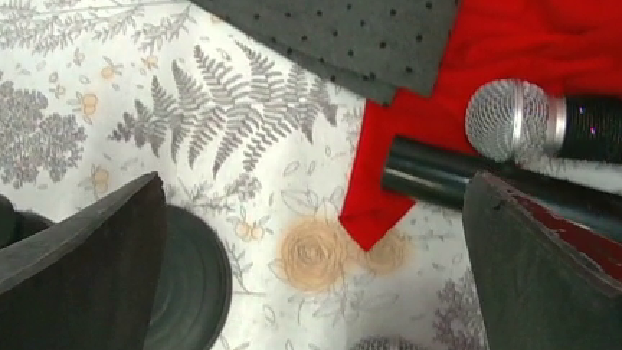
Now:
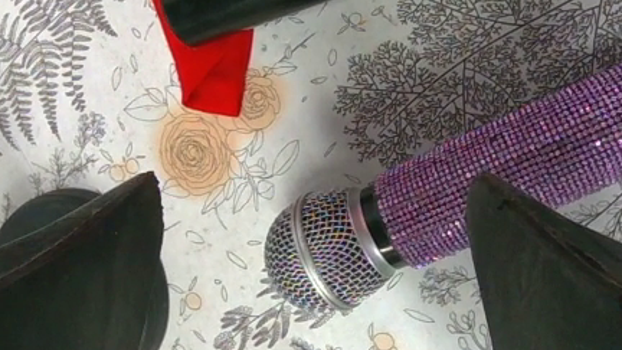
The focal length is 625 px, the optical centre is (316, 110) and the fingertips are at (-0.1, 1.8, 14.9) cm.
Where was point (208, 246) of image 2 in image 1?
[275, 326]
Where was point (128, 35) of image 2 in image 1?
[321, 148]
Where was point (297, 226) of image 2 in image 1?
out of view
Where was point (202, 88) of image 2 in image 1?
[358, 217]
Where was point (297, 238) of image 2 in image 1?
out of view
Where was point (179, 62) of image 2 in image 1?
[352, 190]
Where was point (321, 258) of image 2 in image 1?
out of view
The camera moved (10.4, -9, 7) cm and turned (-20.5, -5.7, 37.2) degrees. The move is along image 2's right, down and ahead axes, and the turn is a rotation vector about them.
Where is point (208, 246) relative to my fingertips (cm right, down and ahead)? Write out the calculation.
Same point in image 1: (275, 326)
Lens distortion: small
Corrected for the turn = (275, 326) rotated by (20.5, 5.7, -37.2) degrees = (398, 72)
Parallax in x = 398 - 208 = 190 px
Pixels from centre = 398 - 316 = 82 px
Depth = (focal length * move right - pixels from centre * move ahead) / parallax = (625 * 10.4 - 82 * 7) / 190 = (6500 - 574) / 190 = 5926 / 190 = 31.2 cm
Right of the camera = (x - centre x) * depth / focal length = (208 - 316) * 31.2 / 625 = -5.4 cm
Down from the camera = (y - centre y) * depth / focal length = (246 - 110) * 31.2 / 625 = 6.8 cm
From the fingertips = (right, down, depth) - fingertips = (-5.4, 6.8, 31.2) - (-0.1, 1.8, 14.9) = (-5.3, 5.0, 16.3) cm
Between the fingers? no
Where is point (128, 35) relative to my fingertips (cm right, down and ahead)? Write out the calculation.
Same point in image 1: (321, 148)
Lens distortion: small
Corrected for the turn = (321, 148) rotated by (20.5, 5.7, -37.2) degrees = (331, -98)
Parallax in x = 331 - 128 = 203 px
Pixels from centre = 331 - 316 = 15 px
Depth = (focal length * move right - pixels from centre * move ahead) / parallax = (625 * 10.4 - 15 * 7) / 203 = (6500 - 105) / 203 = 6395 / 203 = 31.5 cm
Right of the camera = (x - centre x) * depth / focal length = (128 - 316) * 31.5 / 625 = -9.5 cm
Down from the camera = (y - centre y) * depth / focal length = (35 - 110) * 31.5 / 625 = -3.8 cm
From the fingertips = (right, down, depth) - fingertips = (-9.5, -3.8, 31.5) - (-0.1, 1.8, 14.9) = (-9.4, -5.6, 16.6) cm
Between the fingers? no
